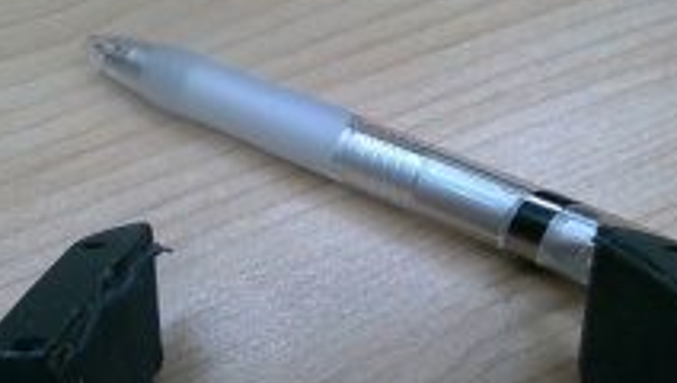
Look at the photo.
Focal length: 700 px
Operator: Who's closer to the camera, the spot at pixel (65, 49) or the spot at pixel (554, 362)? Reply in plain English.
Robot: Comparing how far the spot at pixel (65, 49) and the spot at pixel (554, 362) are from the camera, the nearer is the spot at pixel (554, 362).
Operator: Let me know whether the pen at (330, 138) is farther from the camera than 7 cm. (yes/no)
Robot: yes
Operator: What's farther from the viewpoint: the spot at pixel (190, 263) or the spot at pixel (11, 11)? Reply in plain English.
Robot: Of the spot at pixel (190, 263) and the spot at pixel (11, 11), the camera is farther from the spot at pixel (11, 11).
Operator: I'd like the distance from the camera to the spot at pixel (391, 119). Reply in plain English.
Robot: The distance between the lens and the spot at pixel (391, 119) is 13.3 cm.
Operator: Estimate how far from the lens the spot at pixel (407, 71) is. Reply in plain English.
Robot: The spot at pixel (407, 71) sits 13.9 cm from the camera.
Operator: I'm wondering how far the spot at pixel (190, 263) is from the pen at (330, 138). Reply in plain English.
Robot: The distance from the pen at (330, 138) to the spot at pixel (190, 263) is 3.2 cm.
